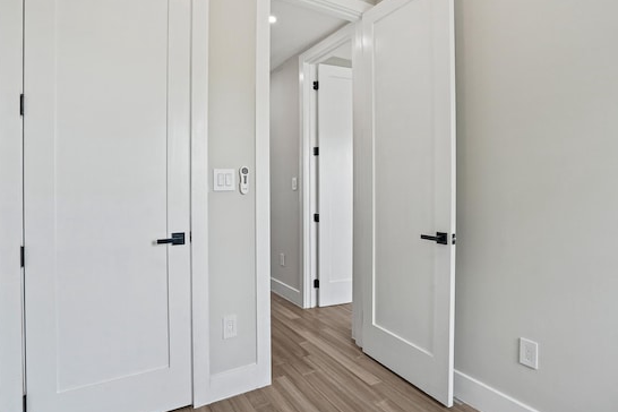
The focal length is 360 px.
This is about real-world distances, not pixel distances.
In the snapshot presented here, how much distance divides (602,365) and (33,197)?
2523 mm

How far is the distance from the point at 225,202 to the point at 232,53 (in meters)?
0.85

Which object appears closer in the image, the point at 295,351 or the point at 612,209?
the point at 612,209

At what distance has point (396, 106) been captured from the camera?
87.3 inches

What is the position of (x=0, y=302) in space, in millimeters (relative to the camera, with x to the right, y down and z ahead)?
(-1328, 415, 1597)

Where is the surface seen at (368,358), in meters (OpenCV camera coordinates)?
(0.42, 1.07, 2.53)

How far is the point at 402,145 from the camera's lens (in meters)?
2.19

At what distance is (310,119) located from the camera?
140 inches

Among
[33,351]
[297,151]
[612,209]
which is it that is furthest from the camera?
[297,151]

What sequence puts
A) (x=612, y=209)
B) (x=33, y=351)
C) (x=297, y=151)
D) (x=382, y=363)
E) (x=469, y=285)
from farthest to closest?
(x=297, y=151) → (x=382, y=363) → (x=469, y=285) → (x=33, y=351) → (x=612, y=209)

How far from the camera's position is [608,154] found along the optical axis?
4.57ft

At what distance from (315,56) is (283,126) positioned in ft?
2.90

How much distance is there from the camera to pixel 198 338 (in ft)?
6.52

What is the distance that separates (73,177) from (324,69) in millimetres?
2568

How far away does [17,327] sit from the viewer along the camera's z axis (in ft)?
5.34

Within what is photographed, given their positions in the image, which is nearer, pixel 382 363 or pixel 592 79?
pixel 592 79

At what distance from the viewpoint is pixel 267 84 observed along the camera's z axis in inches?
84.9

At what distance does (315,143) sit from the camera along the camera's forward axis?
3.59 m

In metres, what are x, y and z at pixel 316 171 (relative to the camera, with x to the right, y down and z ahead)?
(0.08, -0.35, 3.59)

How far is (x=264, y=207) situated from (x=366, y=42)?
1.38m

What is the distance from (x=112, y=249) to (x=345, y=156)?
2.50m

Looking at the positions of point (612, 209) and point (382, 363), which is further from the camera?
point (382, 363)

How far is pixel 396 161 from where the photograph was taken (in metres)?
2.24
